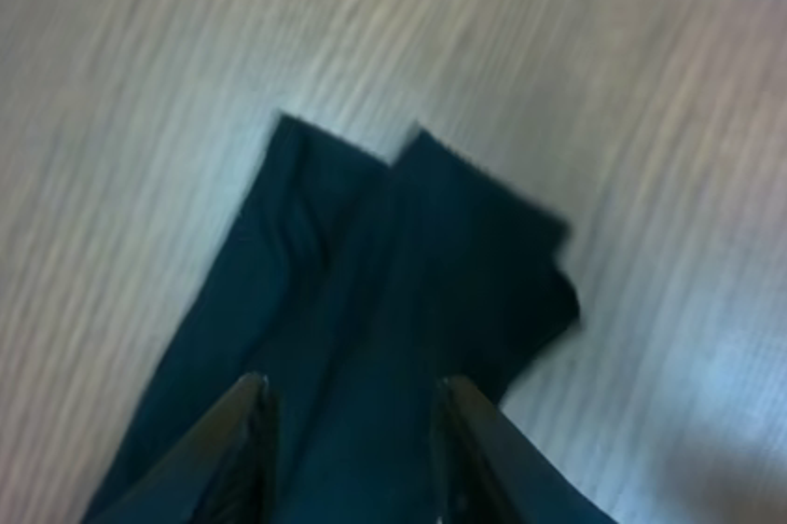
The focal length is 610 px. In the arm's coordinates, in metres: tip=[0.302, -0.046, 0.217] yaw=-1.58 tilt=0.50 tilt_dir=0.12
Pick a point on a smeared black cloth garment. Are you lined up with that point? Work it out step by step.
Smeared black cloth garment: at (385, 288)
Going straight down, the gripper lands at: (383, 279)
Offset right in the image ≈ 0.000 m
Offset up in the image ≈ -0.005 m
Image right, in the arm's axes = (cos(yaw), sin(yaw)) = (cos(-1.58), sin(-1.58)) = (-0.009, -1.000)
Image up, in the arm's axes = (-sin(yaw), cos(yaw)) = (1.000, -0.009)
Move = offset right × image right + offset up × image up = 0.000 × (-0.009, -1.000) + (-0.005) × (1.000, -0.009) = (-0.005, 0.000) m
New position = tip + move = (0.302, -0.046) + (-0.005, 0.000) = (0.297, -0.046) m
Distance to move = √((-0.005)² + 0.000²) = 0.005 m
Lined up (within 0.02 m)? 0.005 < 0.02, so yes
